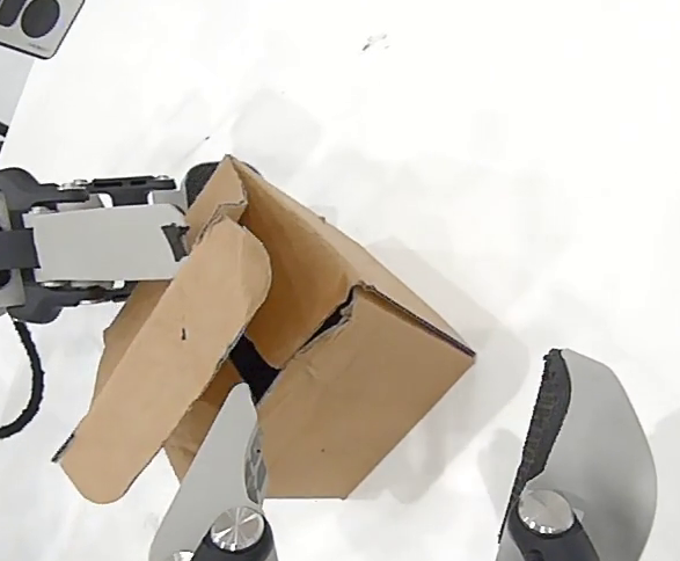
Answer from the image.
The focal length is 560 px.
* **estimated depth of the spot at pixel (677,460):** 15.6 cm
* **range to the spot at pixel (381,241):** 25.7 cm
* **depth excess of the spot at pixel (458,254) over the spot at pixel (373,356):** 5.6 cm
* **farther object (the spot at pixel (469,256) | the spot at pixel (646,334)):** The spot at pixel (469,256)
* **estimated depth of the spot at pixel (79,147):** 45.5 cm
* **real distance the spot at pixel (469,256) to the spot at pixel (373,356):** 7.4 cm
